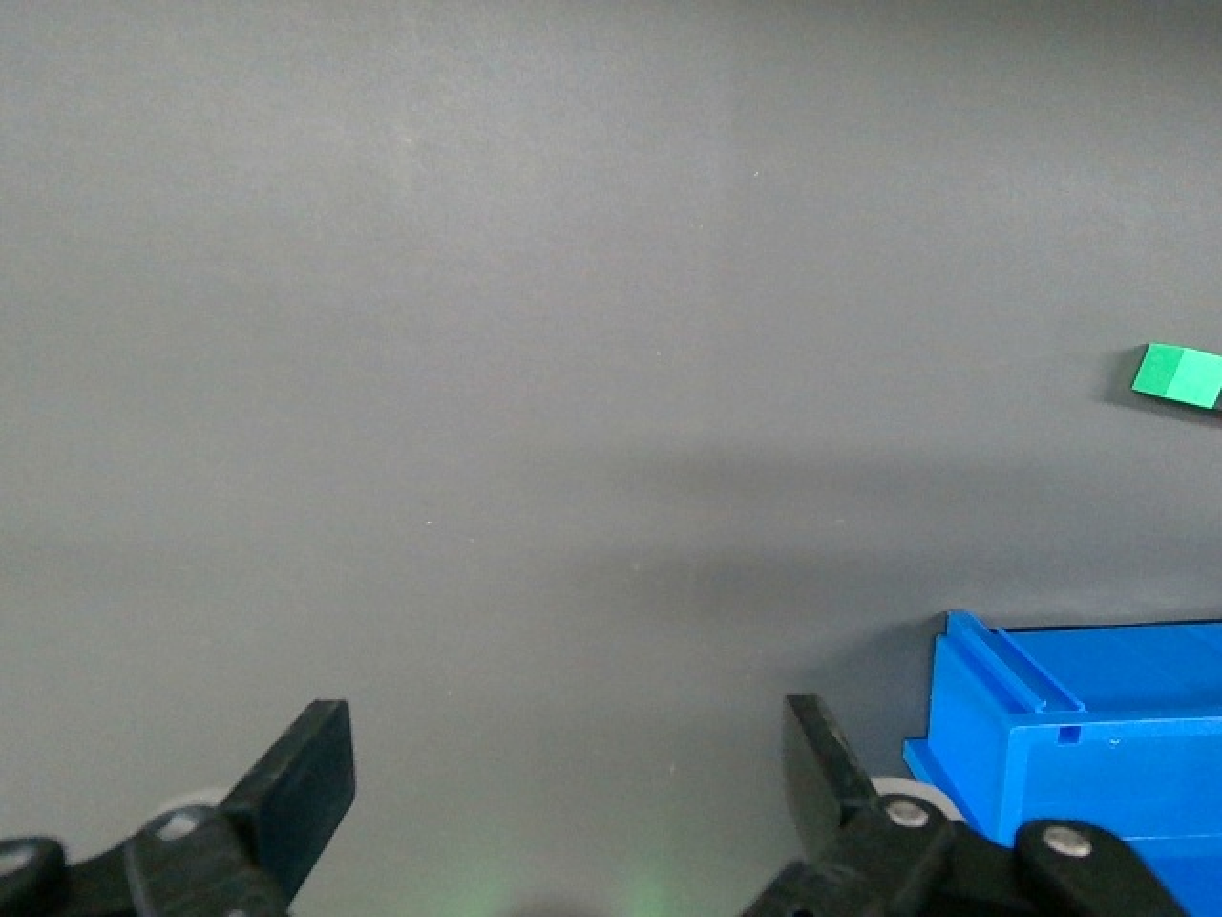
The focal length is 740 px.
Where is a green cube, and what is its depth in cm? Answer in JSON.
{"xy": [1177, 373], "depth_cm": 49.6}
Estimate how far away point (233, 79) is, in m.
0.476
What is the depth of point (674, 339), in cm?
52.3
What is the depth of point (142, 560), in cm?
56.4
